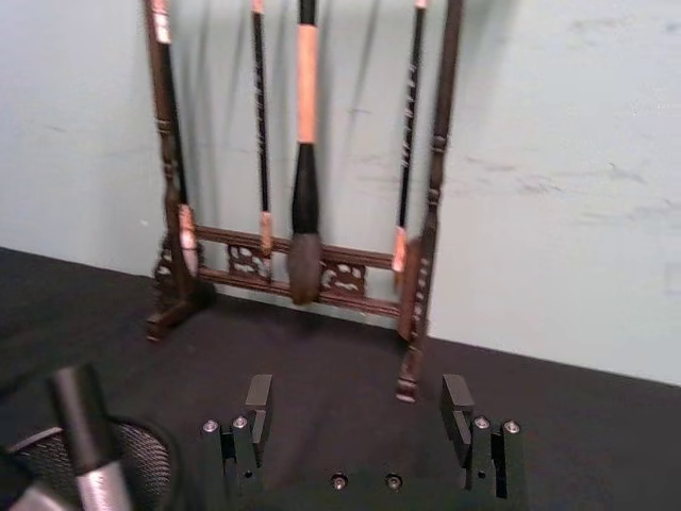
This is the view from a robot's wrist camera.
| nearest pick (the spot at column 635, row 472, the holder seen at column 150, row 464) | the holder seen at column 150, row 464 |
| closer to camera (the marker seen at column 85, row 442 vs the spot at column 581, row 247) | the marker seen at column 85, row 442 |
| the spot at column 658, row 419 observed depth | 326mm |
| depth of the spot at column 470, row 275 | 392mm |
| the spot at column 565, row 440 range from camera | 306mm |
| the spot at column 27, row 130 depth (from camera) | 536mm |
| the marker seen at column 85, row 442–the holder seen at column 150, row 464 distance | 32mm |
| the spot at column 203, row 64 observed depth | 410mm |
